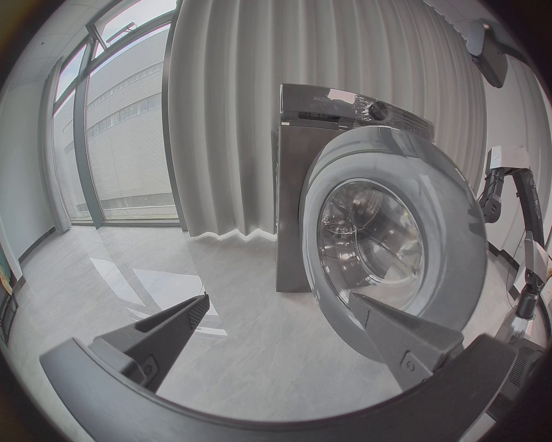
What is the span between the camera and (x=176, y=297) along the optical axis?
64.3cm

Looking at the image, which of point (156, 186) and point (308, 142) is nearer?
point (308, 142)

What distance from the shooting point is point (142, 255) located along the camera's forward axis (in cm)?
89.4

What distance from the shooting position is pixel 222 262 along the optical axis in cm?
91.3

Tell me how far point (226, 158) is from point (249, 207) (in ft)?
1.204

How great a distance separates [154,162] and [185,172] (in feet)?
1.511

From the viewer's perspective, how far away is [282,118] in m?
0.366

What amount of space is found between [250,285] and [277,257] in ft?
0.959

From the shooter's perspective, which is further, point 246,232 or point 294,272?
point 246,232

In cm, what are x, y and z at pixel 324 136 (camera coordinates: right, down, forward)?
(13.9, -24.2, 38.6)

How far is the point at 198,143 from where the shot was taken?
82.1 cm

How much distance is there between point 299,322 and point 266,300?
188 mm

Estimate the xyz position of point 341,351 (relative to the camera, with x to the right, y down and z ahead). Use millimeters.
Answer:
(260, 517, 444)

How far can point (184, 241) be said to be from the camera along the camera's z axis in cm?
110.0

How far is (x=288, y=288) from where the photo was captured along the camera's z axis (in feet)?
2.261

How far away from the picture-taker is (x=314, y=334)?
52.1 cm

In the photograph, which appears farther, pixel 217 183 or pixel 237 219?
pixel 237 219

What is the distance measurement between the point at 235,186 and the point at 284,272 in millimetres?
649

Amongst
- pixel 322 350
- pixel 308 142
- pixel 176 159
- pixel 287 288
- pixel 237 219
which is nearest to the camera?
pixel 308 142

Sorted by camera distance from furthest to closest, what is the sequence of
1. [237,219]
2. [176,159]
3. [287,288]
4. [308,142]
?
[237,219] > [176,159] > [287,288] > [308,142]

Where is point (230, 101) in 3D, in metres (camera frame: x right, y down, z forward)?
(-0.271, -0.708, 0.721)

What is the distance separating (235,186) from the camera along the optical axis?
3.187ft

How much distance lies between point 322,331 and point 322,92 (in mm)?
854
